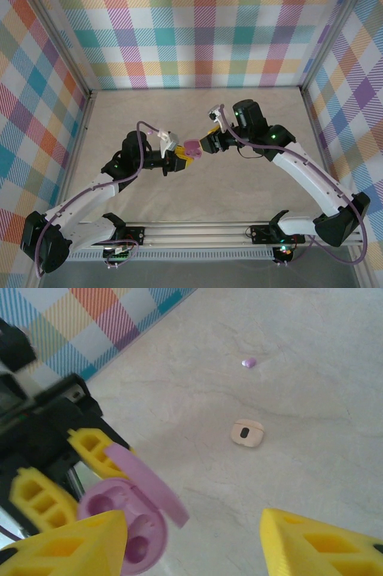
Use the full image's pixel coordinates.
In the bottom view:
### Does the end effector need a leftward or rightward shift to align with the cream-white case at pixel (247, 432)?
right

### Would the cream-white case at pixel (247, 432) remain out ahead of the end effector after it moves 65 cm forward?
no

